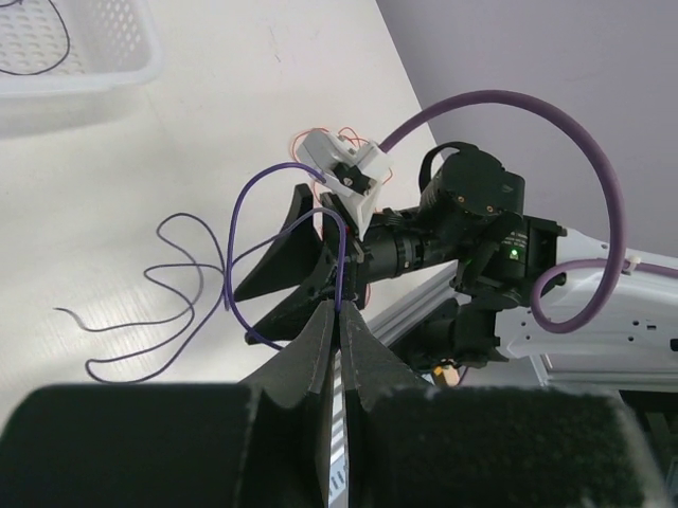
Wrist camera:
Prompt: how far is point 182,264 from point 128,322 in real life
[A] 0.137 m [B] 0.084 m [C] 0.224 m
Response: B

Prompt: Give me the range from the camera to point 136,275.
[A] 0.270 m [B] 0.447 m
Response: B

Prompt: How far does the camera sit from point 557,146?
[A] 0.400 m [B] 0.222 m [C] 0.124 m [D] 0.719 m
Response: D

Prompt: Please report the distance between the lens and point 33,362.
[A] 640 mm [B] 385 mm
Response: B

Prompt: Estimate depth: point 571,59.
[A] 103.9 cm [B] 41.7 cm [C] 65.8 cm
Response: C

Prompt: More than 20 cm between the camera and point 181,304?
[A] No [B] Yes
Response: B

